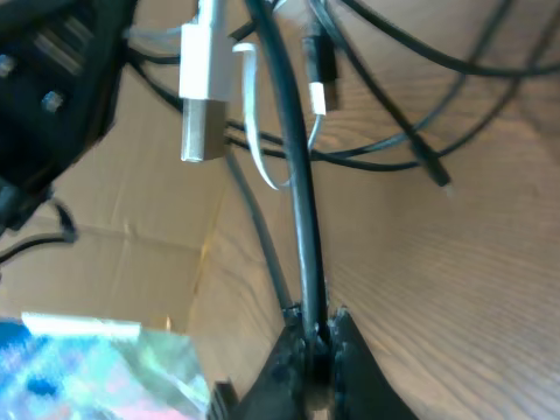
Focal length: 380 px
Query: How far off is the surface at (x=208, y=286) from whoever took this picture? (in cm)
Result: Close to 85.6 centimeters.
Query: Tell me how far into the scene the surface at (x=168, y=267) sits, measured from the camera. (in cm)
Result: That's 92.4 centimeters.
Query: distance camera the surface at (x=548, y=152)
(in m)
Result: Looks like 0.219 meters.
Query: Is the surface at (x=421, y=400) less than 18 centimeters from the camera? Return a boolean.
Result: False
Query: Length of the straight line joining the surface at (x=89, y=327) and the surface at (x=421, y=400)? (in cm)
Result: Straight line: 82.6 centimeters.
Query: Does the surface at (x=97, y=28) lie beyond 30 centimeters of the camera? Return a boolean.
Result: False
